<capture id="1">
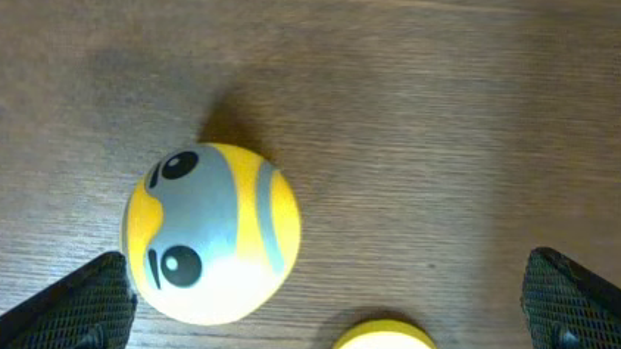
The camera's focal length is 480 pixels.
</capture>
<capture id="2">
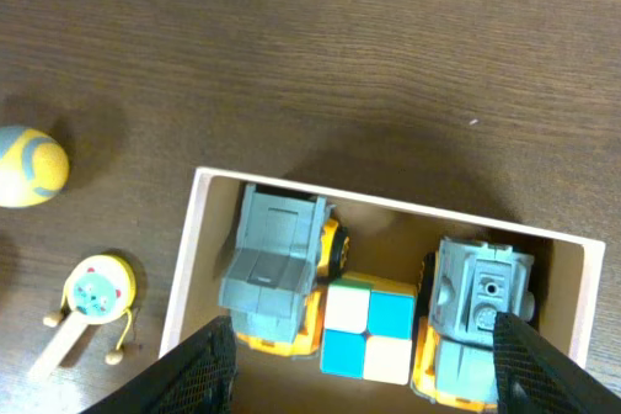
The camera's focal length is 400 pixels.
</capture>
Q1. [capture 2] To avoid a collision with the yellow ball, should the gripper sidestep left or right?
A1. Right

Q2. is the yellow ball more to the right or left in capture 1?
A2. Left

